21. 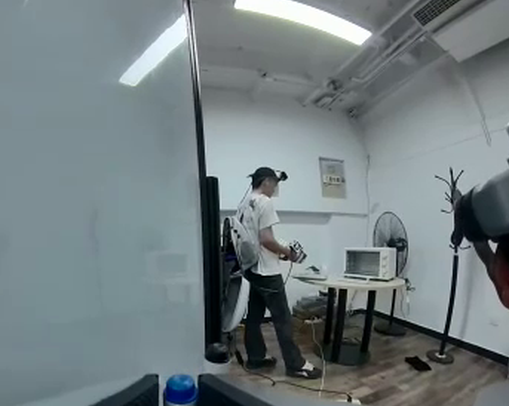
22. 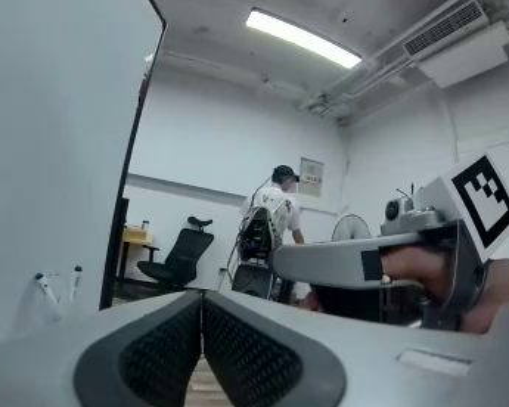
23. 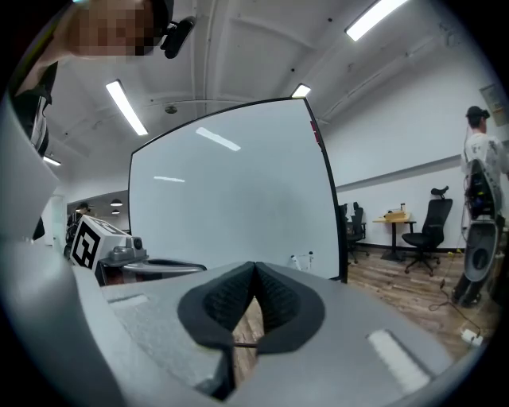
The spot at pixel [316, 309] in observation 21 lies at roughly 2.47 meters from the camera.
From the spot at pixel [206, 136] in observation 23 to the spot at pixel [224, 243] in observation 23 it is 0.53 meters.
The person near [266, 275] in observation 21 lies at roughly 1.60 meters from the camera.
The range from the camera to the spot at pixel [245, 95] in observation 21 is 3.16 meters.
